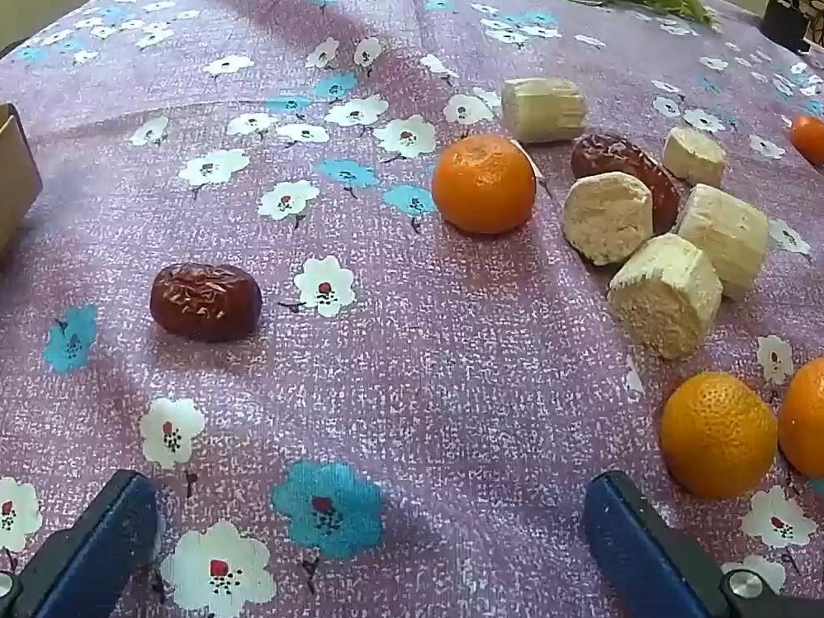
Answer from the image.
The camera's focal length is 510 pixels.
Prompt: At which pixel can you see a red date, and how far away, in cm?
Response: x=206, y=303, 13 centimetres

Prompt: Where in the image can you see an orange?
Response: x=483, y=183

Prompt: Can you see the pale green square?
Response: No.

